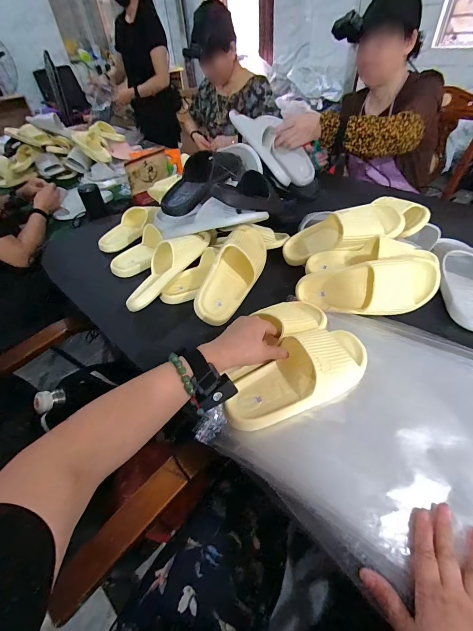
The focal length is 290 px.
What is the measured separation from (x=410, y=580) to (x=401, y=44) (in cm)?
128.4

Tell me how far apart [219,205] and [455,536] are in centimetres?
64.1

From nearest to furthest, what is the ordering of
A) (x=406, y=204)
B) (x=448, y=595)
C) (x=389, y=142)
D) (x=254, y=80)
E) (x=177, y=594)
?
(x=448, y=595) < (x=177, y=594) < (x=406, y=204) < (x=389, y=142) < (x=254, y=80)

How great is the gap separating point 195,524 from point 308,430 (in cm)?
27.6

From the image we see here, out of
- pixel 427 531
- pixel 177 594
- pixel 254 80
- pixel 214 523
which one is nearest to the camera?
pixel 427 531

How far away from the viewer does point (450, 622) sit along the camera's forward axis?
0.27m

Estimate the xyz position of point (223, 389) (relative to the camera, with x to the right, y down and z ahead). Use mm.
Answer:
(-18, 104, 414)

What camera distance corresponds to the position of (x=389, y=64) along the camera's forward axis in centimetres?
92.7

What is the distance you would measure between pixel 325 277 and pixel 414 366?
225 millimetres

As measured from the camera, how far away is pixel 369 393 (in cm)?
45.4

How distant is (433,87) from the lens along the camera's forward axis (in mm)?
899

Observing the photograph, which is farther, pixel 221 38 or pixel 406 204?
pixel 221 38

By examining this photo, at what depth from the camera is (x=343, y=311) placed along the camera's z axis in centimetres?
57.4

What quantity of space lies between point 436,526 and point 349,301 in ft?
1.20

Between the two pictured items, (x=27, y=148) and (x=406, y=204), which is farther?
(x=27, y=148)

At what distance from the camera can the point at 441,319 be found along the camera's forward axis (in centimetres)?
57.0

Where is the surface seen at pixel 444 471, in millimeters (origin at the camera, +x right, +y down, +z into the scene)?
(269, 202, 378)

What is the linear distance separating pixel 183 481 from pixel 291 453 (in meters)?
0.23

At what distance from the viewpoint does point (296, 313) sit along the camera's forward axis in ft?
1.75

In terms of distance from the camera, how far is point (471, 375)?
441mm

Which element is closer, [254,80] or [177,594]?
[177,594]

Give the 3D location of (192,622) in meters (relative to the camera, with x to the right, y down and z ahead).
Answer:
(-0.060, 0.422, 0.402)

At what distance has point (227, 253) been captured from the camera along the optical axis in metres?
0.66
